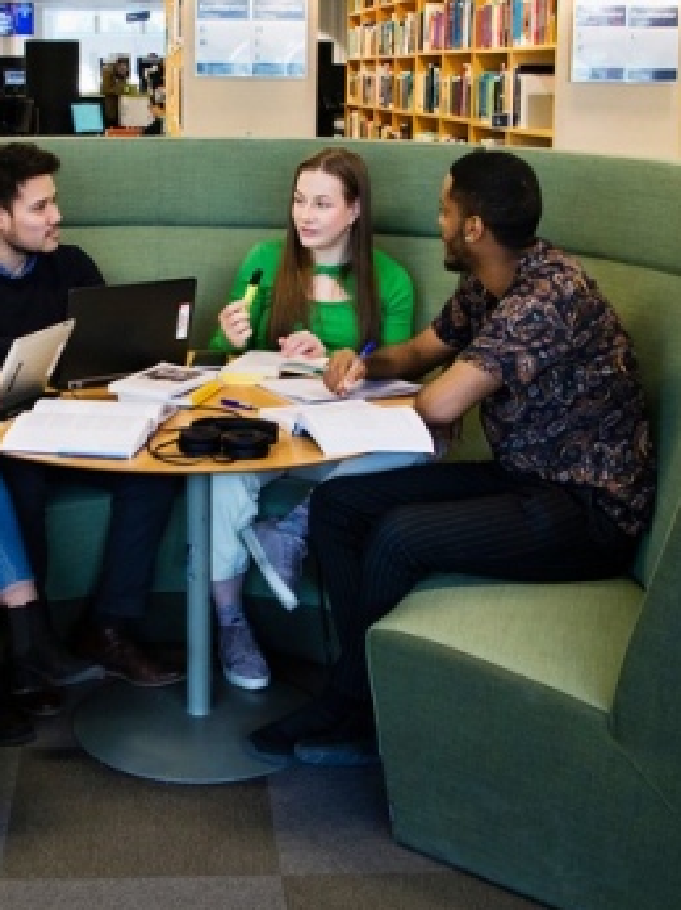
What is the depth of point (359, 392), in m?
3.068
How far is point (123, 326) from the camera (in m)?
3.181
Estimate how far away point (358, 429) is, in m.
2.709
